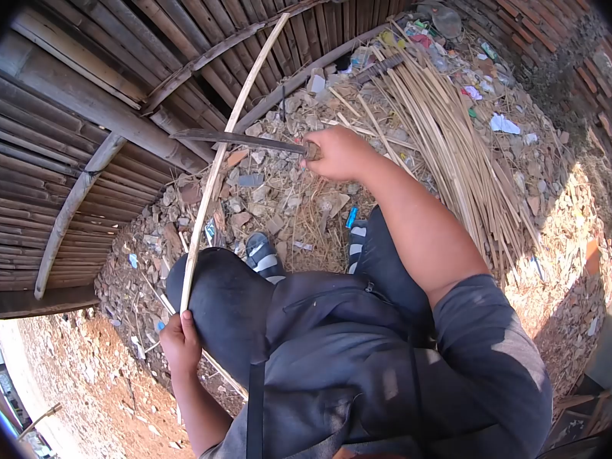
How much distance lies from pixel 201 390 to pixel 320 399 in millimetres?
262

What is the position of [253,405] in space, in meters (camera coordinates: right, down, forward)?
(-0.061, 0.200, 0.207)

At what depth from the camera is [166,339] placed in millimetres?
327

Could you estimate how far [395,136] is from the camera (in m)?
0.73

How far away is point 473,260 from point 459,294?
51mm

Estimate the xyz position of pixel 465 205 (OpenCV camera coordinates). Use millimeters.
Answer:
(546, -82, 668)

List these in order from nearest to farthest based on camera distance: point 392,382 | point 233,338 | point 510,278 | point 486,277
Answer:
point 392,382, point 486,277, point 233,338, point 510,278

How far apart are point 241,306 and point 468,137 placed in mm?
879

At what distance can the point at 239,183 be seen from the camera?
2.550ft

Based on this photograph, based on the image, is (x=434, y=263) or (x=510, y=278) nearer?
(x=434, y=263)

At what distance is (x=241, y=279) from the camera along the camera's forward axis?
0.42 metres

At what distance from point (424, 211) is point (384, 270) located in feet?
0.48

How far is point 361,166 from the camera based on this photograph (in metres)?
0.33

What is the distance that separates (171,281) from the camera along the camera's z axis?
384 mm

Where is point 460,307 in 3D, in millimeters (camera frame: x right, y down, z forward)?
(190, 97, 232)

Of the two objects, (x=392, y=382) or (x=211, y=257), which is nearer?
(x=392, y=382)

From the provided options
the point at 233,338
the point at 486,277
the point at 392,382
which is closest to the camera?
the point at 392,382

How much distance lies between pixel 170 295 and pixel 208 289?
0.10 m

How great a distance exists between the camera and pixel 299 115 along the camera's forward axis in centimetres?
77.4

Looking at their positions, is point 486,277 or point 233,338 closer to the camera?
point 486,277

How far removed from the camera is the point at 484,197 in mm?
633

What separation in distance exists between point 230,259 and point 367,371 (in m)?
0.31

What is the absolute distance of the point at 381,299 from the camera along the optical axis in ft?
1.20
